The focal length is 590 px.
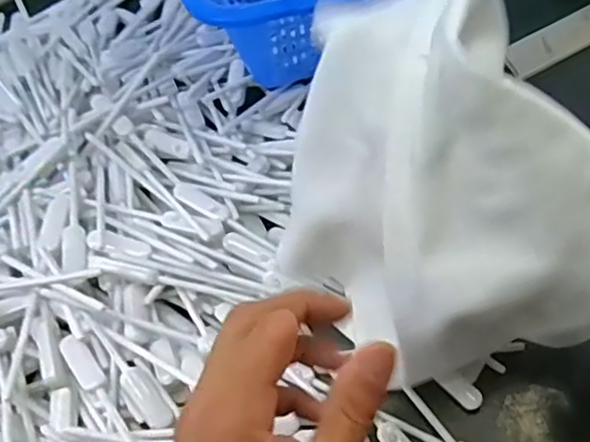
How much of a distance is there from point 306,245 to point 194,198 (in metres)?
0.13

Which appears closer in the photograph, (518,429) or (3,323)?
(518,429)

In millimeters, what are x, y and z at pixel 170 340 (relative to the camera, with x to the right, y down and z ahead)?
(-77, 81, 427)

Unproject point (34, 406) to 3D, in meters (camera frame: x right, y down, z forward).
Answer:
(-0.159, 0.121, 0.431)

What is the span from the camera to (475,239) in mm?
290

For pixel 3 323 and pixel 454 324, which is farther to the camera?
pixel 3 323

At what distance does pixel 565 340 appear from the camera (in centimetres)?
32.9

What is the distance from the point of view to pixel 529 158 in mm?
257

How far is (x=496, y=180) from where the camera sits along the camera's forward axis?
0.27m

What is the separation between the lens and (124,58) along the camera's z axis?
1.813 feet

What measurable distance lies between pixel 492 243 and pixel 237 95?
0.31m

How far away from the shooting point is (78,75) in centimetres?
57.3

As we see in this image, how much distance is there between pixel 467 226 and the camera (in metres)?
0.29

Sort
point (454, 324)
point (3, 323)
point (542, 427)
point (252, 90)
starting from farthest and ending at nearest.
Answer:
point (252, 90) > point (3, 323) > point (542, 427) > point (454, 324)

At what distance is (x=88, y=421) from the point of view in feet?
1.39

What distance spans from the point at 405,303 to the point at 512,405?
11.4cm

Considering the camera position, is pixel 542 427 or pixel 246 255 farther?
pixel 246 255

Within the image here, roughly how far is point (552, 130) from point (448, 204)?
6.7 cm

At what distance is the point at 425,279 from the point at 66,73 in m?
0.40

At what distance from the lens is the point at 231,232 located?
0.45 metres

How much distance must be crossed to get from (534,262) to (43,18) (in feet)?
1.82

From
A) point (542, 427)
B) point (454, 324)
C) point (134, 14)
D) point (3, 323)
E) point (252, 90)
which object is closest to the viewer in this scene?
point (454, 324)

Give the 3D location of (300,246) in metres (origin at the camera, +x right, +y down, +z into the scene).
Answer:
(0.007, 0.016, 0.371)
